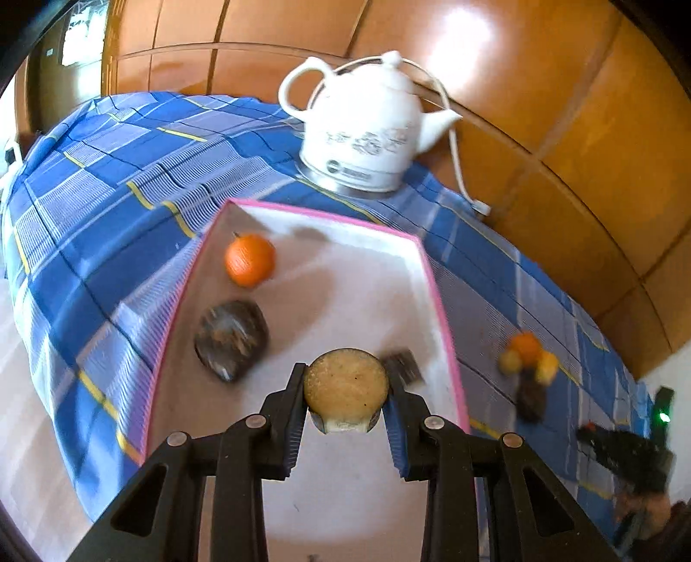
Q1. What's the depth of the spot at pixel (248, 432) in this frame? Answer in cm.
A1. about 7.0 cm

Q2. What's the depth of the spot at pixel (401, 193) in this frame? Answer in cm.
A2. about 36.6 cm

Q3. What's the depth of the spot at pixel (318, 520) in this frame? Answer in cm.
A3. about 11.5 cm

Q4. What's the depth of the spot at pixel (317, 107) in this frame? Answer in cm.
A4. about 26.0 cm

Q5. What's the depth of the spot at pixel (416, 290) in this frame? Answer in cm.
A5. about 23.6 cm

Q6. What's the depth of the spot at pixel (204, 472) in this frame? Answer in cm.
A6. about 6.2 cm

